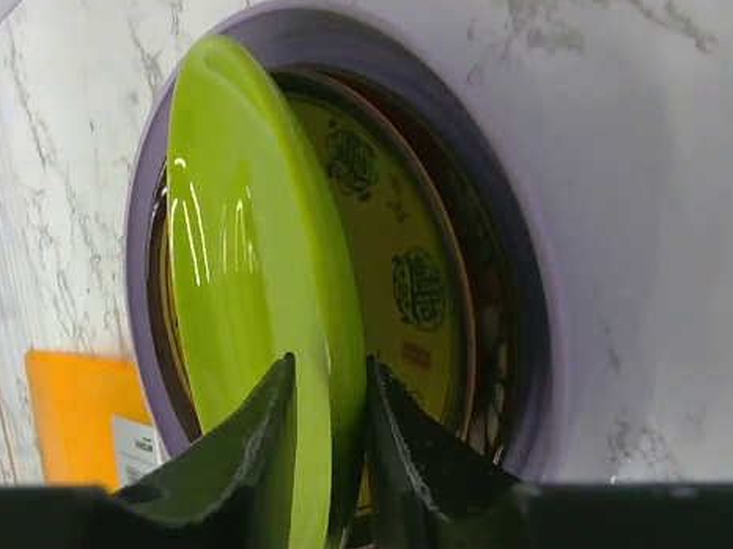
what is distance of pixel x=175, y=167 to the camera about 197 millimeters
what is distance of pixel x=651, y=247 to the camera about 144 millimeters
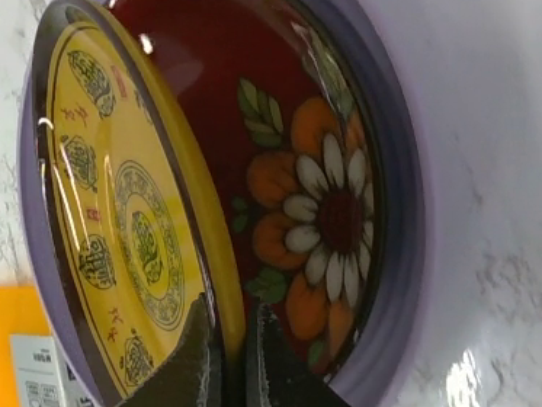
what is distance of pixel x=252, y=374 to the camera about 94 millimeters
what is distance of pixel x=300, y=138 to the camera about 173 millimeters
